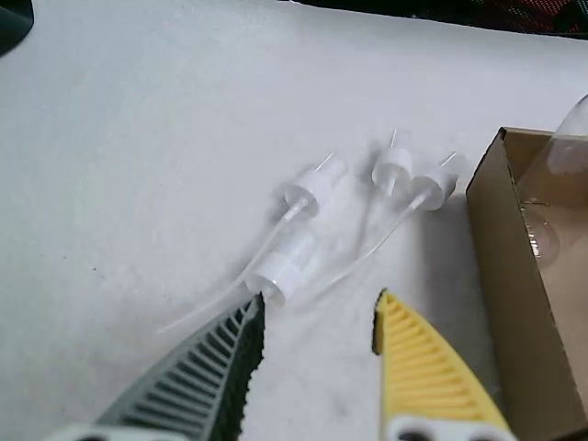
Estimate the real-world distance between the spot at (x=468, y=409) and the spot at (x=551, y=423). 94 millimetres
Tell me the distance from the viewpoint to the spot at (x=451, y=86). 346 millimetres
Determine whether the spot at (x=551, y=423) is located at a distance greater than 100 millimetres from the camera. yes
